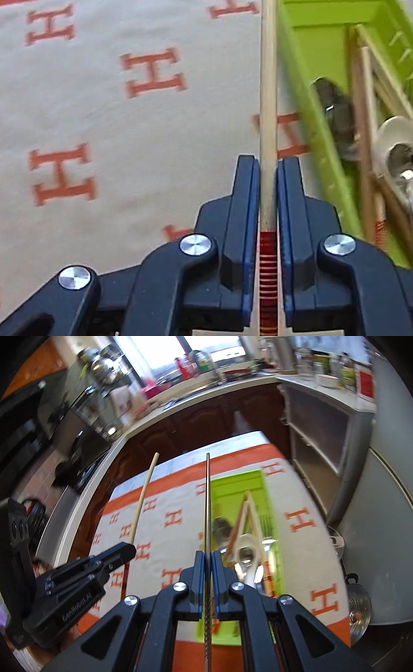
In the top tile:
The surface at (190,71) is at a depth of 0.314 meters.
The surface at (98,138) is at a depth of 0.289 meters.
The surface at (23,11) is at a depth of 0.334 meters.
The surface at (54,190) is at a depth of 0.272 meters.
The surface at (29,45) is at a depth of 0.319 meters.
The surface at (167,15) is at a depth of 0.337 meters.
